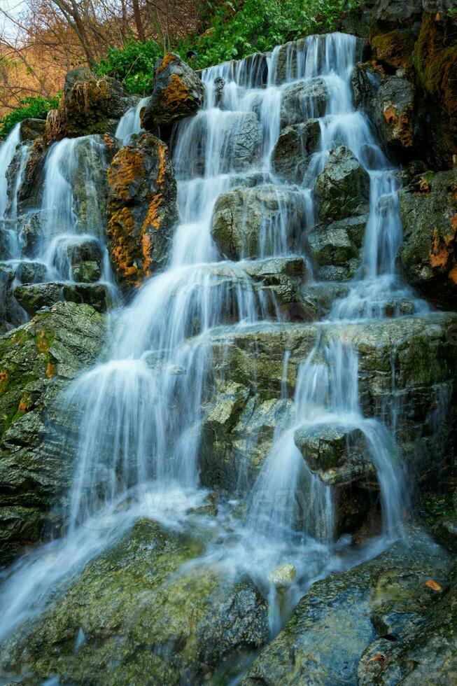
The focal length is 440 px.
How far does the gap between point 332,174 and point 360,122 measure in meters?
2.33

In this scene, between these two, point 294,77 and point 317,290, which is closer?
point 317,290

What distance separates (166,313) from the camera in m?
6.37

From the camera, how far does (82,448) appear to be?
195 inches

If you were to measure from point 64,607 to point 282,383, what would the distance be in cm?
287

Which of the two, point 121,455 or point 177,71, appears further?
point 177,71

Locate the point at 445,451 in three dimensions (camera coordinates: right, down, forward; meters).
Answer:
(2.16, 1.08, 4.36)

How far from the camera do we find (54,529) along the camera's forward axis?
4500 millimetres

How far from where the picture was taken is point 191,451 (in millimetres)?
5113

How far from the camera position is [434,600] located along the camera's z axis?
2857 mm

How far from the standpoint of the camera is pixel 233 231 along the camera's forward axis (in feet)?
23.1

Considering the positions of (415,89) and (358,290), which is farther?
(415,89)

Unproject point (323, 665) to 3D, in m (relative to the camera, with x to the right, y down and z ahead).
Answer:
(0.57, 1.94, 2.63)

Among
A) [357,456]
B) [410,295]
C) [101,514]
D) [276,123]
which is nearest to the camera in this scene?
[357,456]

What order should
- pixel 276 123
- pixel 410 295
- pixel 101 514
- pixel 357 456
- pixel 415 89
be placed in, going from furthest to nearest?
pixel 276 123
pixel 415 89
pixel 410 295
pixel 101 514
pixel 357 456

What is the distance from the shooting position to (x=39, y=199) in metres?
9.77

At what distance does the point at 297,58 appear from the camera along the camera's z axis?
10.3 m

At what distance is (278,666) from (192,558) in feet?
4.21

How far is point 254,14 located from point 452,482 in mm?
13591

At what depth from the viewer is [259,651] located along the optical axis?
306 cm

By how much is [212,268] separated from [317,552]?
409 cm

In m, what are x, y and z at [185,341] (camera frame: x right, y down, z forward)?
(-0.58, -0.02, 5.94)

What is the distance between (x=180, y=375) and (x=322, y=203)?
11.9ft
